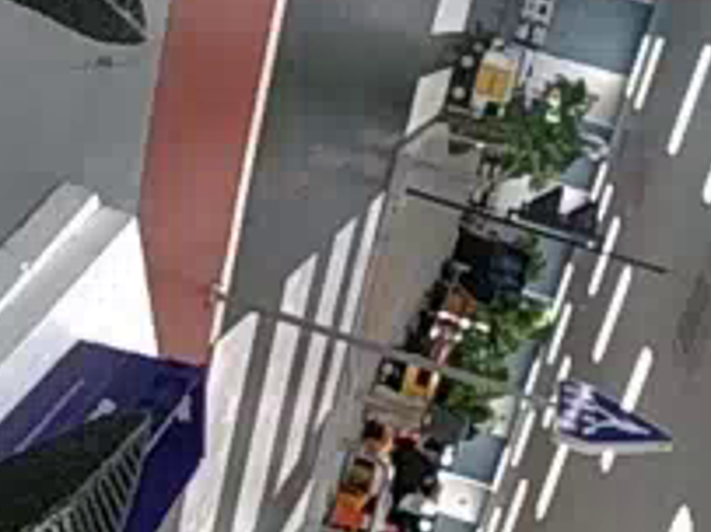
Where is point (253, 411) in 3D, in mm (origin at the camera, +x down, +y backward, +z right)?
(859, -4691, -585)

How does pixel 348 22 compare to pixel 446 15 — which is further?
pixel 446 15

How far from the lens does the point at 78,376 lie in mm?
1875

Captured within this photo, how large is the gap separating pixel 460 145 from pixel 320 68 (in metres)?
5.385

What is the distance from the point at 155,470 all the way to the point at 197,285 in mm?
1478

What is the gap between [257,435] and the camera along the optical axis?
499.5cm

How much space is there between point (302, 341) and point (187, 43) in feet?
10.225

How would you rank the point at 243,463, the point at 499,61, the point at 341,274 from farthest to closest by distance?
the point at 499,61
the point at 341,274
the point at 243,463

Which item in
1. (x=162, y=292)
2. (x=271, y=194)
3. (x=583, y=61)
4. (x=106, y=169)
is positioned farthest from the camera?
(x=583, y=61)

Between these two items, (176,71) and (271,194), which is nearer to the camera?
(176,71)

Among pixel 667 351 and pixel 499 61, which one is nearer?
pixel 667 351

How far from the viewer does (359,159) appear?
533.6 centimetres

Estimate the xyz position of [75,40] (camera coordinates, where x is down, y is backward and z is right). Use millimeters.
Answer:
(-558, -1926, -681)

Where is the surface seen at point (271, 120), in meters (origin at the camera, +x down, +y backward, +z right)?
(-0.670, -3.520, -0.373)

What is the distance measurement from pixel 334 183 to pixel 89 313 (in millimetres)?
3064

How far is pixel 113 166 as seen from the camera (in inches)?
89.63

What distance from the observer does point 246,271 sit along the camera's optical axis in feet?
12.537

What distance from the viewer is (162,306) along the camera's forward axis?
303.1 centimetres

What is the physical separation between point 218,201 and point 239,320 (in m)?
0.878

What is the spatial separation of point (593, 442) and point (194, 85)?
77.16 inches

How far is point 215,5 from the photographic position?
8.669 ft

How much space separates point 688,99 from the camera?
27.125 ft

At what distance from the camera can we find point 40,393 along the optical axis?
1834 millimetres
